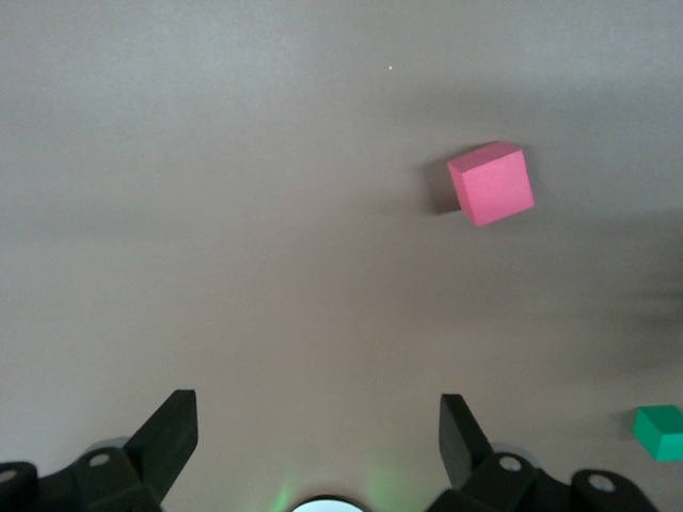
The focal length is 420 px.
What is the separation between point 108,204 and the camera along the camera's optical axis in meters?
0.476

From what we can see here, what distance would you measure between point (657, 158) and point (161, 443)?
1.754 ft

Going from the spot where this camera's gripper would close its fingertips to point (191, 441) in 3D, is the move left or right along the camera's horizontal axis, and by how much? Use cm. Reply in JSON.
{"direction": "left", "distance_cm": 4.5}

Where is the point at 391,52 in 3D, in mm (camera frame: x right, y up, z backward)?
(46, 206, -407)

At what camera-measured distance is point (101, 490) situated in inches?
3.59

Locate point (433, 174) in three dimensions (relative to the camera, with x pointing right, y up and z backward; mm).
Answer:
(98, 95, -456)

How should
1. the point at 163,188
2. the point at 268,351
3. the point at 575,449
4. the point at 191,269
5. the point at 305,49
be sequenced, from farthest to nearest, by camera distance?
the point at 575,449
the point at 268,351
the point at 191,269
the point at 163,188
the point at 305,49

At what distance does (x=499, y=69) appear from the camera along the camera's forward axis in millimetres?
411

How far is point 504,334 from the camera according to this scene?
54.0 cm

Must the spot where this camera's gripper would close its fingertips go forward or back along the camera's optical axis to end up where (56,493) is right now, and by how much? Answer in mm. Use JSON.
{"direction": "back", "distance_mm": 65}

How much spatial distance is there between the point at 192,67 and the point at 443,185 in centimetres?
29.0

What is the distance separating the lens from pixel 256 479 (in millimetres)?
659

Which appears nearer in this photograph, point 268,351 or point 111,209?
point 111,209

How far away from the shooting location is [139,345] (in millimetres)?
556

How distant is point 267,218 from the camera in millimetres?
480

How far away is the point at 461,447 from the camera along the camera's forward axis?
0.398ft

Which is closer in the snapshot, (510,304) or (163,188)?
(163,188)

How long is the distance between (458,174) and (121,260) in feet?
1.341

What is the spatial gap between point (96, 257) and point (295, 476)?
0.441m

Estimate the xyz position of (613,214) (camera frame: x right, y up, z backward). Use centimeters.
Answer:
(30.8, 5.2, -47.1)

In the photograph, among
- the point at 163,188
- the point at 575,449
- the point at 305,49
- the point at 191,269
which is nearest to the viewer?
the point at 305,49

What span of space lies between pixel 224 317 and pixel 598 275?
0.470 m

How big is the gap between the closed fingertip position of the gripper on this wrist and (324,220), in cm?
33.4

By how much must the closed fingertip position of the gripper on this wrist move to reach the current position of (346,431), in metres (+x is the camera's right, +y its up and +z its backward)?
(0.012, -0.192, -0.449)

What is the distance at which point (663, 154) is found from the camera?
1.451 ft

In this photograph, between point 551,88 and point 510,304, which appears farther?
point 510,304

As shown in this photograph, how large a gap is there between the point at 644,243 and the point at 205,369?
580mm
